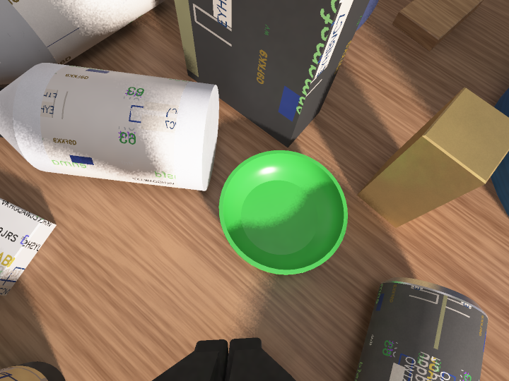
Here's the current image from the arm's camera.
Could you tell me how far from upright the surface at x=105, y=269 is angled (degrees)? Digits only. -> 90
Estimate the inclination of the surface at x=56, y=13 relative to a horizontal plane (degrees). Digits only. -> 58
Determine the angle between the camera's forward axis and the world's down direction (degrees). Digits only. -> 21
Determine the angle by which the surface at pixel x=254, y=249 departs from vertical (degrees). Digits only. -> 57
